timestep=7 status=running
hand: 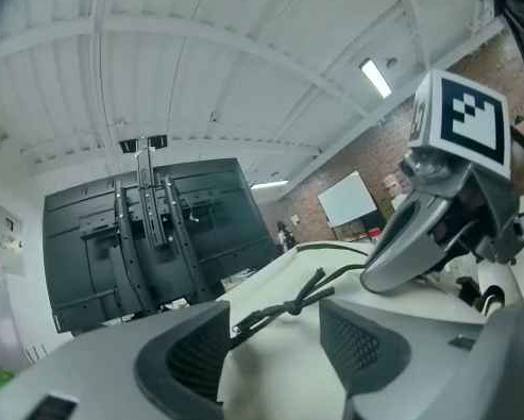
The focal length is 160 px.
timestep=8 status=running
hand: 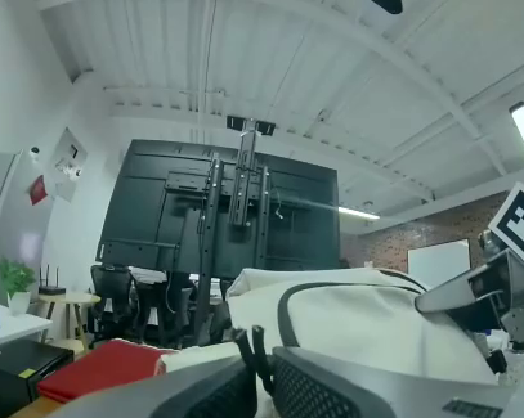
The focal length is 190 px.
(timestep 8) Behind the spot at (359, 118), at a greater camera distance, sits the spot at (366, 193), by 6 feet.
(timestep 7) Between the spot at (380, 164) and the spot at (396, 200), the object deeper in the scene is the spot at (380, 164).
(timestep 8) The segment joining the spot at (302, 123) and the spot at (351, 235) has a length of 13 feet.
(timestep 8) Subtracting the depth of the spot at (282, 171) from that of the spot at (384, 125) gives 4 feet.
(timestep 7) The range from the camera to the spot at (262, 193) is 18 feet.
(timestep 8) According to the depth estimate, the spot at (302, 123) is 8 feet from the camera.
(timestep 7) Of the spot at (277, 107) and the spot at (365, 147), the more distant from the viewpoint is the spot at (365, 147).
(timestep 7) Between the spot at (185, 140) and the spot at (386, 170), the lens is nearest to the spot at (185, 140).
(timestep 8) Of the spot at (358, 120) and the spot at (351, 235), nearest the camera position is the spot at (358, 120).
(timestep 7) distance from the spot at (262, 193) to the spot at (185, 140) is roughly 11 feet
